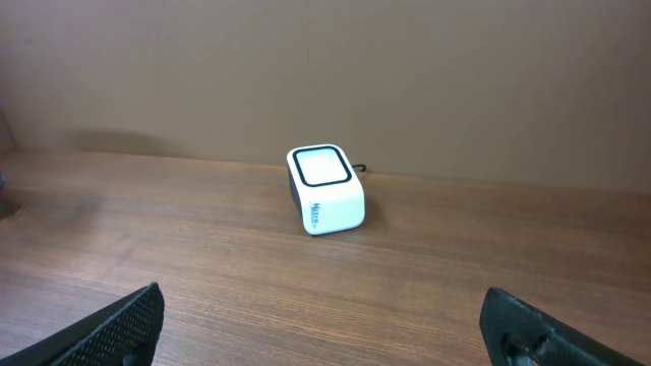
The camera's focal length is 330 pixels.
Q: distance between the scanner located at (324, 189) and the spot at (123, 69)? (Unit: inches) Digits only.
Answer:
21.6
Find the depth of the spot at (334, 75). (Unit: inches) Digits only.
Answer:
23.0
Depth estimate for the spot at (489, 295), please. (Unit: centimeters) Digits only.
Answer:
9.1
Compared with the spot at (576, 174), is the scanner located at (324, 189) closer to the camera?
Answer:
yes
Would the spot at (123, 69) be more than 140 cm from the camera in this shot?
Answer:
no
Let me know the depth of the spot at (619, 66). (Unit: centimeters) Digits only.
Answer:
47.2
